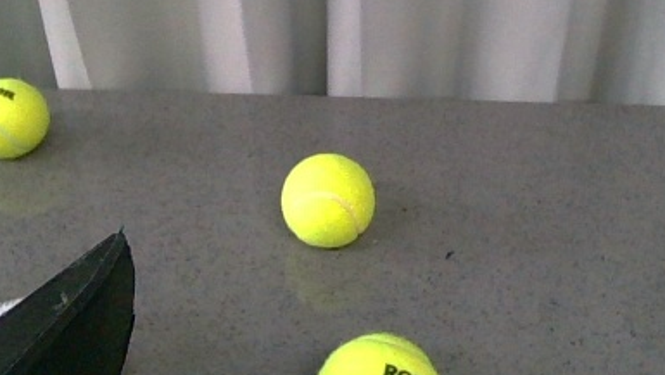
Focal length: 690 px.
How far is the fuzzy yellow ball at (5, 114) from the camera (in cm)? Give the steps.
Actual size ~ 6.8 cm
Edges: (5, 78), (5, 158)
Apparent size = 158 - 78 = 80 px
Depth = focal length * actual size / apparent size = 690 * 6.8 / 80 = 58.6 cm
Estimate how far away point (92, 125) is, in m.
0.657
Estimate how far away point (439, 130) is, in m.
0.657
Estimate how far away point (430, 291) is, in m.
0.467
